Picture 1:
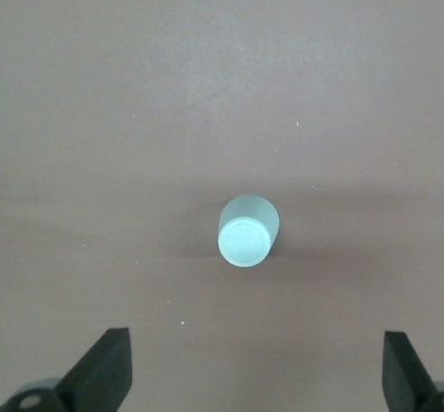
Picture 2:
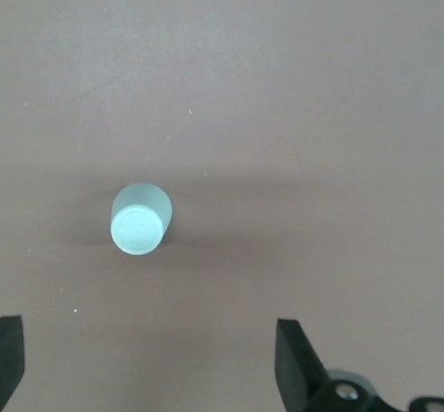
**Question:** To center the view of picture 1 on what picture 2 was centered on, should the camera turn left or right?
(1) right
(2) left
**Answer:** 1

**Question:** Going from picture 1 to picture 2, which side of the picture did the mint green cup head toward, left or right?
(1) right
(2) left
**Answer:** 2

